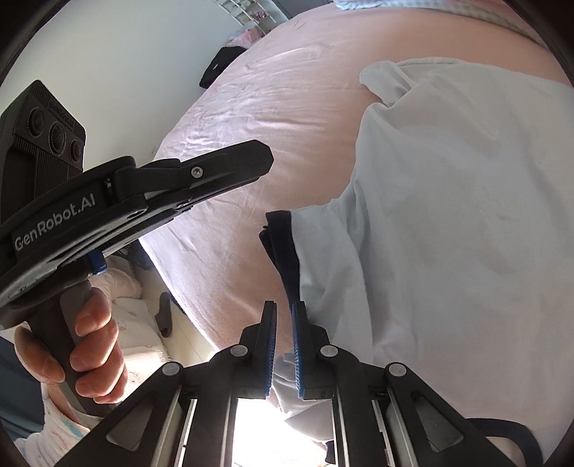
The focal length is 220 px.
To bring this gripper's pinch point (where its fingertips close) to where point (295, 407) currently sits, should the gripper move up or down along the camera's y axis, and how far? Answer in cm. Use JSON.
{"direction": "down", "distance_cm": 5.7}

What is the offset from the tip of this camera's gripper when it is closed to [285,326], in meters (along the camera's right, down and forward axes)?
(-0.003, 0.024, 0.039)

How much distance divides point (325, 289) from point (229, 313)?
131 mm

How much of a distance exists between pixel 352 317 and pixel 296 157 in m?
0.193

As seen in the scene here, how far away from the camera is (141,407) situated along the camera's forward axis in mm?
42

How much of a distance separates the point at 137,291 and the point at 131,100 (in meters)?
1.509

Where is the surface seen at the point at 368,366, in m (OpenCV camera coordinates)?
(0.029, 0.042, 0.067)

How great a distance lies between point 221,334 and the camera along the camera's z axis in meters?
0.203

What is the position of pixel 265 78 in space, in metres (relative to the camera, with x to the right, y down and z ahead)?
(-0.049, -0.397, 0.399)

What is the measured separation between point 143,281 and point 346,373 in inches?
65.95

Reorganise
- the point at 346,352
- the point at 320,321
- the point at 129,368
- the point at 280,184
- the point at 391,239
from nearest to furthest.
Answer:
the point at 346,352 < the point at 320,321 < the point at 391,239 < the point at 280,184 < the point at 129,368

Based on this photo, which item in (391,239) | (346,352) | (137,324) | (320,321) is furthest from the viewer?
(137,324)

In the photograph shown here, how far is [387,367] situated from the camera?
6.3 centimetres

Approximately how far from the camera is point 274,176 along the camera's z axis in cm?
24.1

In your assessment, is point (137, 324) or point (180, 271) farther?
point (137, 324)

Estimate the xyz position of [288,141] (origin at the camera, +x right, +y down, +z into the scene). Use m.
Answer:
(0.002, -0.135, 0.253)

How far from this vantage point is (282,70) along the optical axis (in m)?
0.377

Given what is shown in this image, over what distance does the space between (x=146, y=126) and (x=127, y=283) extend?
127.5 centimetres

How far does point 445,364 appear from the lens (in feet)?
0.281

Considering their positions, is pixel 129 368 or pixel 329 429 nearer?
pixel 329 429

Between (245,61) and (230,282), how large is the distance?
0.827 meters

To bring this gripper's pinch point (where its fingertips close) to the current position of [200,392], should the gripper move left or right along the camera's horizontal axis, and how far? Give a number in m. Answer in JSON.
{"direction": "left", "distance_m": 0.027}

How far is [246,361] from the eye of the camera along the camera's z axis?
2.83 inches

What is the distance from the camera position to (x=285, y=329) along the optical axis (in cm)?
16.7

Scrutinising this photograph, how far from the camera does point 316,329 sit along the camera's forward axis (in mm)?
91

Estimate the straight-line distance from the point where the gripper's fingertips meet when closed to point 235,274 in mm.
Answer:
101

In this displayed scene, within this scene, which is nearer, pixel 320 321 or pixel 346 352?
pixel 346 352
